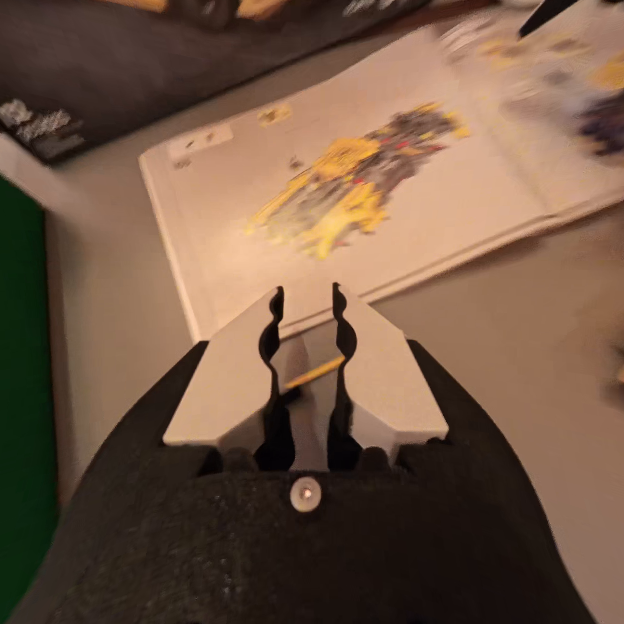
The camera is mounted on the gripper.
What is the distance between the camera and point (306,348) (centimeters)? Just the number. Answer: 18.6
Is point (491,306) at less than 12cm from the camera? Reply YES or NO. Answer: NO
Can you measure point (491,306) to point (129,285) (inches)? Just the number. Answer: 10.6
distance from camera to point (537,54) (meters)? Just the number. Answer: 0.225
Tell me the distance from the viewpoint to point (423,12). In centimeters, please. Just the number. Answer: 25.0
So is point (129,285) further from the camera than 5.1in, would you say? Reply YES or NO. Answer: YES
